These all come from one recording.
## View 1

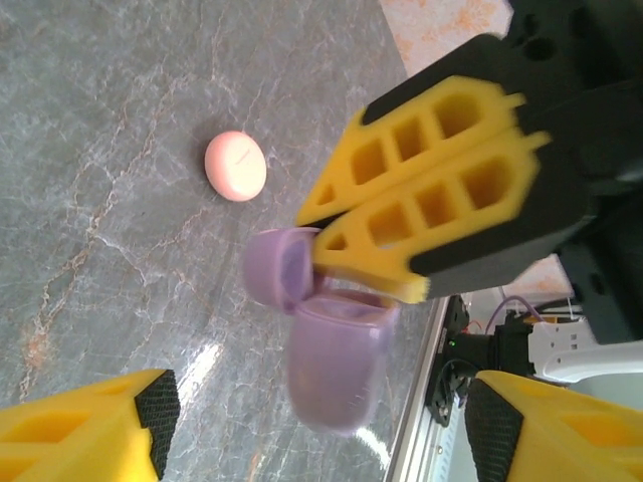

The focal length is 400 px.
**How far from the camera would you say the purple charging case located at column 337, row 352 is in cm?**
8.0cm

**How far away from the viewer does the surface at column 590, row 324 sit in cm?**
12.4cm

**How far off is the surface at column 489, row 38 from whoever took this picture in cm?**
9.3cm

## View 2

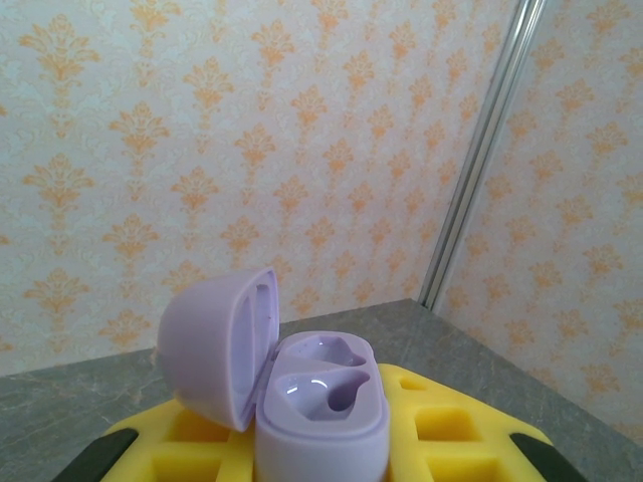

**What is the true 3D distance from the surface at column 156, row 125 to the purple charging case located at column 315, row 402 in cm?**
43.1cm

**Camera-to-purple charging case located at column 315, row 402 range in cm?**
6.7cm

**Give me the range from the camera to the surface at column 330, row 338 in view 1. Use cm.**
8.0cm

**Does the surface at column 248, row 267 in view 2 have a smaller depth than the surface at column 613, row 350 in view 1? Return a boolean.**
False

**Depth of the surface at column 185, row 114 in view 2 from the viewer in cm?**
44.4cm

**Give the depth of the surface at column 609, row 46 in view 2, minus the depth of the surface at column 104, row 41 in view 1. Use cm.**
40.3cm

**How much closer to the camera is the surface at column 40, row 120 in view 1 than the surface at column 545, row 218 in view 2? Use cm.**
51.3cm

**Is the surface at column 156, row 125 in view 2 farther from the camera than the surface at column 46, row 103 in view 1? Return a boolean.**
True

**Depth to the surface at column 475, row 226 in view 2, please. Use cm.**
81.7cm

